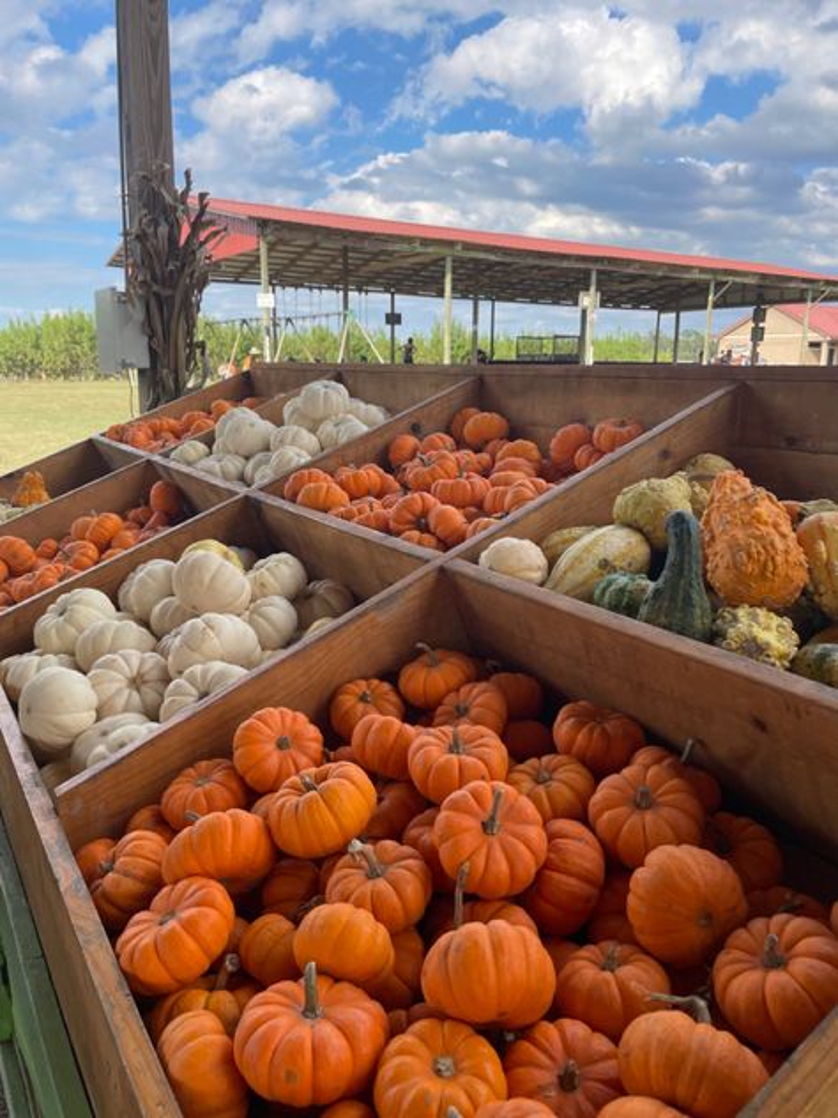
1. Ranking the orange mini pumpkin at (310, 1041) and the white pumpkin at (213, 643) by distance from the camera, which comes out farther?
the white pumpkin
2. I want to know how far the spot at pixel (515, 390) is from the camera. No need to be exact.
approximately 149 centimeters
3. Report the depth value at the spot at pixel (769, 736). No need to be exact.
approximately 77 centimeters
